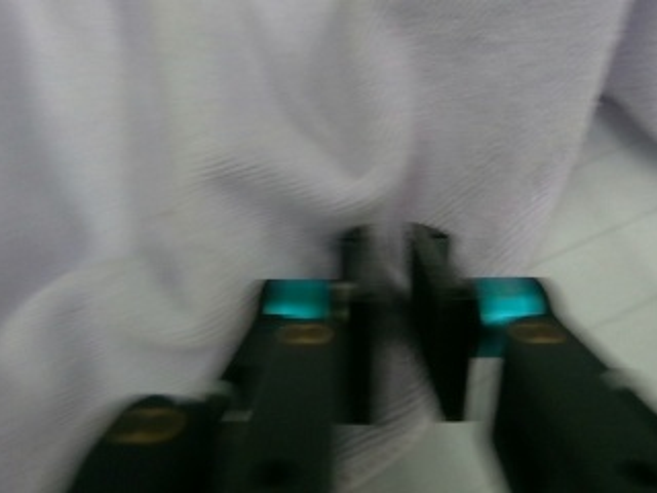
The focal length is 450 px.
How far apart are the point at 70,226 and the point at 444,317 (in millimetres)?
133

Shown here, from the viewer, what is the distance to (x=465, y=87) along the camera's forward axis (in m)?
0.159

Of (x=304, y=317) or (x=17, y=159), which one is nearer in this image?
(x=304, y=317)

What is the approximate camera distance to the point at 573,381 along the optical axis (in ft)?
0.196

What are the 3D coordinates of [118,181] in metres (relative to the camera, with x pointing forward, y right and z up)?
(0.152, -0.070, 0.022)

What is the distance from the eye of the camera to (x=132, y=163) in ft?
0.497

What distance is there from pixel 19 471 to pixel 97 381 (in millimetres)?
28

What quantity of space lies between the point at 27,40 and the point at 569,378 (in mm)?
204

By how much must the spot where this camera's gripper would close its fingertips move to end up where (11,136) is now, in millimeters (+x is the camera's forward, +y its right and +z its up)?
(48, -124, 45)

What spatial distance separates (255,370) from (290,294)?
20 mm

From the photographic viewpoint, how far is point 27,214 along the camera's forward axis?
0.154m

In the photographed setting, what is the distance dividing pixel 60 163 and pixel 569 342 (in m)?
0.163

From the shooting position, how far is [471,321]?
79 mm

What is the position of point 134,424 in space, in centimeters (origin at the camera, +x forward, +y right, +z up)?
(5.7, -2.4, -2.2)

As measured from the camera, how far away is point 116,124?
0.156m

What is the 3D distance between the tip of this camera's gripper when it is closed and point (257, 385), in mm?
57

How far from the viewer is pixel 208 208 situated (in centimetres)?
14.0

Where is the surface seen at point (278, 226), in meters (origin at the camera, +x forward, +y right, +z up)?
(0.139, -0.015, 0.006)

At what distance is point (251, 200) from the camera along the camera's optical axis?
0.453ft

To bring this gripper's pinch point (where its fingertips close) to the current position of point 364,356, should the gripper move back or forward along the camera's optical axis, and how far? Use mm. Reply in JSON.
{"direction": "back", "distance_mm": 32}

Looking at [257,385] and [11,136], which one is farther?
[11,136]

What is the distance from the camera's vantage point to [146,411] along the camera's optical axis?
5.9 cm

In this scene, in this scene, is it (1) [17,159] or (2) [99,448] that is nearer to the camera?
(2) [99,448]

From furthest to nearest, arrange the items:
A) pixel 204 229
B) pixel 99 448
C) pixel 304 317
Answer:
pixel 204 229
pixel 304 317
pixel 99 448

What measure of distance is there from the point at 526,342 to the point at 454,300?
0.014m

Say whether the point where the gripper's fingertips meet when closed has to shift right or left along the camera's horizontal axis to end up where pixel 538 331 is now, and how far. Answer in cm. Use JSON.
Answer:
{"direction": "right", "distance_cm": 2.1}

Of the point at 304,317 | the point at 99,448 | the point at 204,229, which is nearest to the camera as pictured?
the point at 99,448
